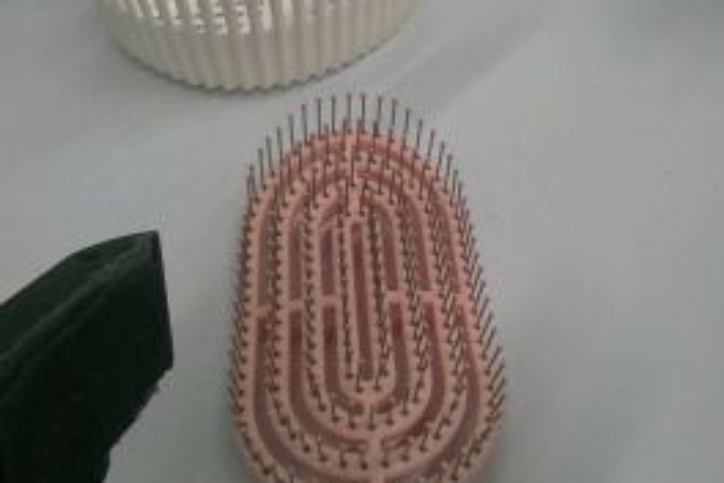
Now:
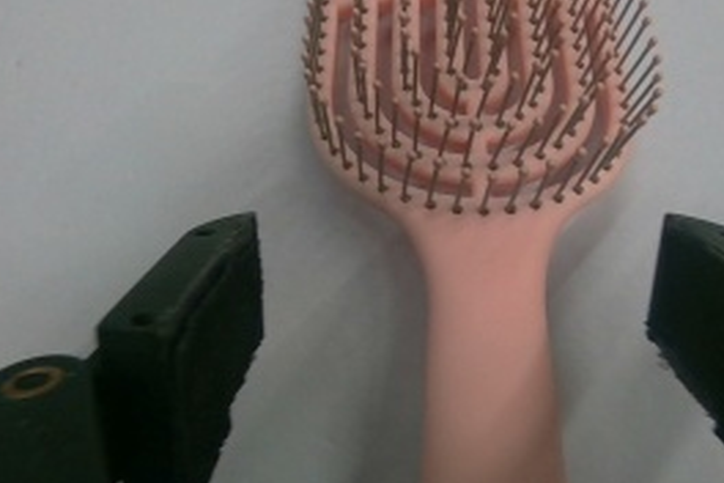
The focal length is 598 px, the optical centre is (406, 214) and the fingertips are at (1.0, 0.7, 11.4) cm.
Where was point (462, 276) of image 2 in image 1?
out of view
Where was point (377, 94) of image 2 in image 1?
[290, 401]
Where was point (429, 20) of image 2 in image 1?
[330, 329]
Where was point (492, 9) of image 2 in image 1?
[380, 316]
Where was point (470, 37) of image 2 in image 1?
[363, 342]
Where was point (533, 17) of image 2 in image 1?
[412, 320]
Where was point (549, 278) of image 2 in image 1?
out of view
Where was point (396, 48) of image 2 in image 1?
[304, 357]
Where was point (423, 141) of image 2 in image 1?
[328, 443]
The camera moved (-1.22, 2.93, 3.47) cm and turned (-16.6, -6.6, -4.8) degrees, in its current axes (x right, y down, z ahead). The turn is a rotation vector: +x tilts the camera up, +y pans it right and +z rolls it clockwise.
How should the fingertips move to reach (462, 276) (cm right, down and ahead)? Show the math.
Match in image 1: out of view, so can't triangulate
Estimated depth ≈ 10.5 cm
Right of the camera = (x - centre x) · depth / focal length = (462 - 406) · 10.5 / 598 = 1.0 cm
Down from the camera = (y - centre y) · depth / focal length = (276 - 214) · 10.5 / 598 = 1.1 cm
Offset = (right, down, depth) - fingertips = (1.0, 1.1, 10.5) - (1.0, 0.7, 11.4) = (0.0, 0.4, -0.9) cm
Between the fingers? yes
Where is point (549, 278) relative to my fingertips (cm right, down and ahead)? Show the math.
Match in image 1: out of view, so can't triangulate
Estimated depth ≈ 12.7 cm
Right of the camera = (x - centre x) · depth / focal length = (549 - 406) · 12.7 / 598 = 3.0 cm
Down from the camera = (y - centre y) · depth / focal length = (278 - 214) · 12.7 / 598 = 1.4 cm
Offset = (right, down, depth) - fingertips = (3.0, 1.4, 12.7) - (1.0, 0.7, 11.4) = (2.0, 0.7, 1.3) cm
Between the fingers? maybe
